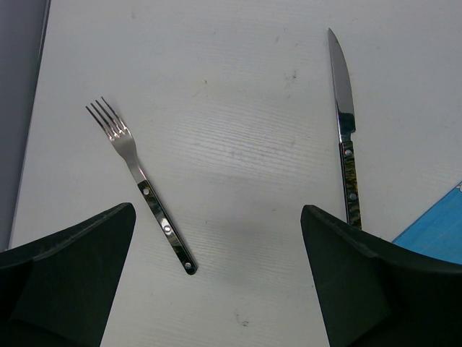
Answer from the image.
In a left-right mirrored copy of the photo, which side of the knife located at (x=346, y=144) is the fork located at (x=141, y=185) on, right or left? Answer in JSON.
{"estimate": "right"}

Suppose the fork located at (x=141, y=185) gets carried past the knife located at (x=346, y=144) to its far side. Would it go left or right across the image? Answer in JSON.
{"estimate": "right"}

